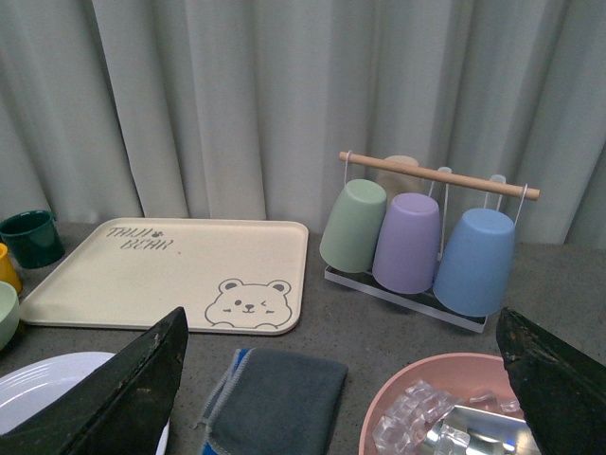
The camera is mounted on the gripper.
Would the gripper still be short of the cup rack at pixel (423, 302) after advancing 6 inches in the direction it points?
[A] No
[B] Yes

[B]

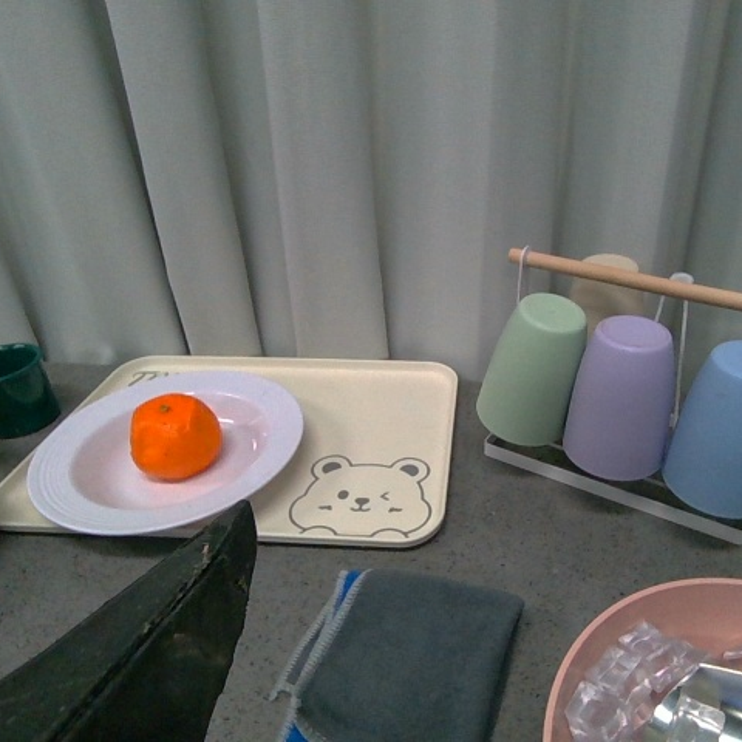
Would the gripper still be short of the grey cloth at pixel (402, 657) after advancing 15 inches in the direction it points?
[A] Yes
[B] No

[B]

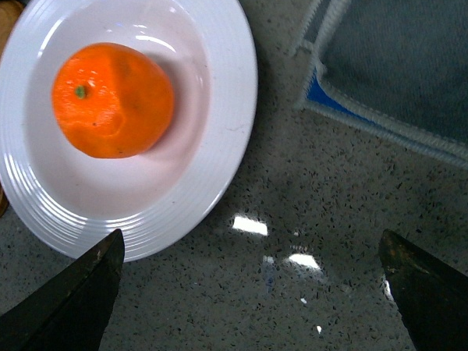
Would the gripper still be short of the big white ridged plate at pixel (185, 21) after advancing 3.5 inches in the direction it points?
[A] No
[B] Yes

[B]

